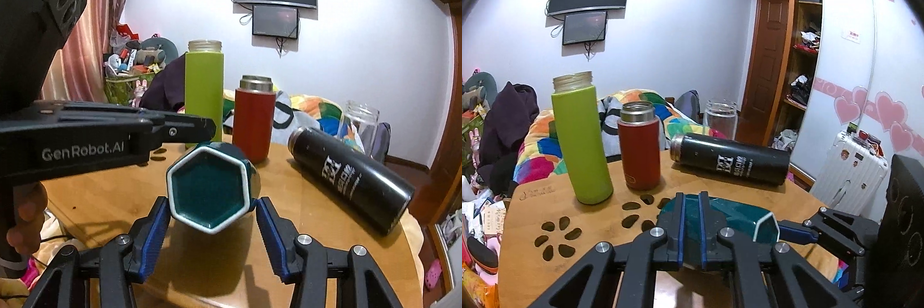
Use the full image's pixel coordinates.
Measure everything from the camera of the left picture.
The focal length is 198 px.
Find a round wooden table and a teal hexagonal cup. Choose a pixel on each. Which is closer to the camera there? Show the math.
Round wooden table: at (295, 196), depth ~ 22.2 cm
Teal hexagonal cup: at (211, 193), depth ~ 10.1 cm
Depths: 10.1 < 22.2
Closer to the camera: teal hexagonal cup
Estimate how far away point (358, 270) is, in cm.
5.0
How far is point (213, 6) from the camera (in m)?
1.49
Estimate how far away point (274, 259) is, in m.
0.08
